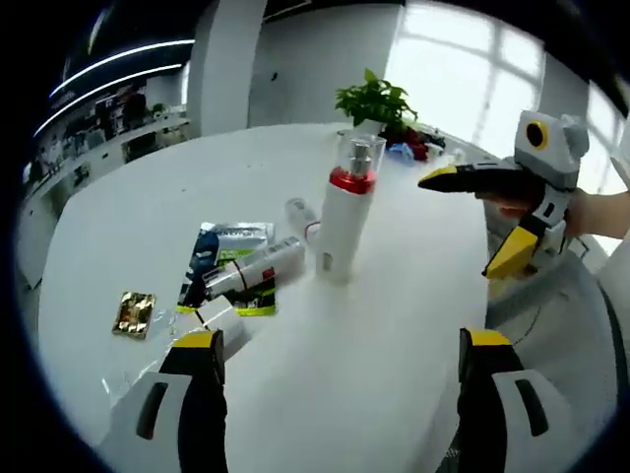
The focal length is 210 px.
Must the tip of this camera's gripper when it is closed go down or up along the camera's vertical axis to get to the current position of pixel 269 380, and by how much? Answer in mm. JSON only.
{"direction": "down", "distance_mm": 70}

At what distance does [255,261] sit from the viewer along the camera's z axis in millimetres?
211

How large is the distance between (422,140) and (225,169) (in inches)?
46.16

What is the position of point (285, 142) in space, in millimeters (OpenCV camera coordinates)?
(-190, -392, 732)

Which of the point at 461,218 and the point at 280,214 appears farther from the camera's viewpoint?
the point at 461,218

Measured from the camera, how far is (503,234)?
1.110 metres

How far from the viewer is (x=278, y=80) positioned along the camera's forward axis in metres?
2.259

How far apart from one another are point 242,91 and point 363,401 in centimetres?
303.8

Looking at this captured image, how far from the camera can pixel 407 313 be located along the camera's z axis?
228mm

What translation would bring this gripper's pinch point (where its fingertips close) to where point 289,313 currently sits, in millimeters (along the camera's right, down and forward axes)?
(-44, 24, 82)

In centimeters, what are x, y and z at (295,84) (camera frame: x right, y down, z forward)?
(-52.8, -215.9, 220.0)

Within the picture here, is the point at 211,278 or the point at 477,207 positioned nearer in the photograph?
the point at 211,278

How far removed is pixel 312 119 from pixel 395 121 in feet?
6.500

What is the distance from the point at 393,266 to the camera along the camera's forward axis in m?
0.289

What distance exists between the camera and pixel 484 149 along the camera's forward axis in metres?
1.538

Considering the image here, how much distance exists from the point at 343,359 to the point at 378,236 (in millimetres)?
211

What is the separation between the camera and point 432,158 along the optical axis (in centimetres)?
102.8

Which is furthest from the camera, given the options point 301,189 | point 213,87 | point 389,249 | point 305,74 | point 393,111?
point 305,74

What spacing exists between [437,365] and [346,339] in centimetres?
10.6

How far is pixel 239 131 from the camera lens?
85.9cm

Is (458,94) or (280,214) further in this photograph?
(458,94)

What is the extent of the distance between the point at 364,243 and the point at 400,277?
0.255 ft

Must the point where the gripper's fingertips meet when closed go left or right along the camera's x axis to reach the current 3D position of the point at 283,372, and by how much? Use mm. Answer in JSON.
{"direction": "left", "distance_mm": 43}

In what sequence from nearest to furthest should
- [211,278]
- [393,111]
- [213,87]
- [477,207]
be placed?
[211,278] → [477,207] → [393,111] → [213,87]

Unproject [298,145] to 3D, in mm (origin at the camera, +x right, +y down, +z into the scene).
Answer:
(-135, -368, 718)

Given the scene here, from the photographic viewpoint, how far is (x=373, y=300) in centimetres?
23.8

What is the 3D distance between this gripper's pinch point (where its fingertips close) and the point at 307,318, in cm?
9.0
